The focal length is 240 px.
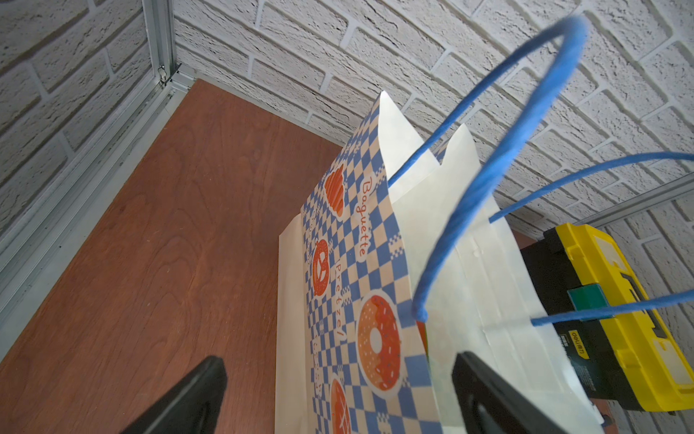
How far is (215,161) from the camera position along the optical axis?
0.41m

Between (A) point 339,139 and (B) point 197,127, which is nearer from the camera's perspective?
(B) point 197,127

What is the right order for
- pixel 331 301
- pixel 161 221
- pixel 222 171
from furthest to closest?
pixel 222 171 > pixel 161 221 > pixel 331 301

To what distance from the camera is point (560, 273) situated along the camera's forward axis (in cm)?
56.6

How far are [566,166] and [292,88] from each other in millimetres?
687

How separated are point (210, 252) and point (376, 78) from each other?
422 mm

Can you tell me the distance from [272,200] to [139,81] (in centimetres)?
30.2

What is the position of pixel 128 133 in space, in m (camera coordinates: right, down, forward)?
(-0.340, -0.134, 0.386)

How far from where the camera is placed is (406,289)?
0.406 feet

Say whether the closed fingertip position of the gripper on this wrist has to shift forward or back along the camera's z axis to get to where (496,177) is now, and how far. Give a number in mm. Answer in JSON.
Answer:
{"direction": "back", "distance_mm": 29}

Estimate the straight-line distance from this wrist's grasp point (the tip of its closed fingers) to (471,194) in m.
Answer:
0.07

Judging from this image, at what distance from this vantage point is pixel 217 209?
0.37 m

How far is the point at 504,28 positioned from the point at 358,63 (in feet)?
0.81

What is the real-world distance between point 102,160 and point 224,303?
271 millimetres

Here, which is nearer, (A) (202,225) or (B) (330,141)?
(A) (202,225)

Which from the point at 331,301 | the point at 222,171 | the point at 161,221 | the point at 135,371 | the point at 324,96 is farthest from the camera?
the point at 324,96

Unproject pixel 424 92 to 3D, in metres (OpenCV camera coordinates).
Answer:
(0.170, -0.251, 0.498)

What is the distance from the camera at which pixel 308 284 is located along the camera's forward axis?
0.27m

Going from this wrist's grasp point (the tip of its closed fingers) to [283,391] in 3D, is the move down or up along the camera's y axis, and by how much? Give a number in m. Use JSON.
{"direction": "down", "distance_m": 0.132}

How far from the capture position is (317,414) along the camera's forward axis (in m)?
0.20

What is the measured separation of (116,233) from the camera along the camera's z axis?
0.30 m

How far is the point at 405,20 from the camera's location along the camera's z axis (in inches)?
15.99

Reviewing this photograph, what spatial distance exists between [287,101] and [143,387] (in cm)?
50.5

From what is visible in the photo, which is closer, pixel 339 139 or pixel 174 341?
pixel 174 341

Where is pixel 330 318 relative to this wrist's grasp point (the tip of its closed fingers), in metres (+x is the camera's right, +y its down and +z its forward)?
(-0.010, 0.024, 0.108)

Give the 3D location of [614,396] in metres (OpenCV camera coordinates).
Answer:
(0.508, 0.300, 0.449)

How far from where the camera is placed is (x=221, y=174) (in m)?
0.40
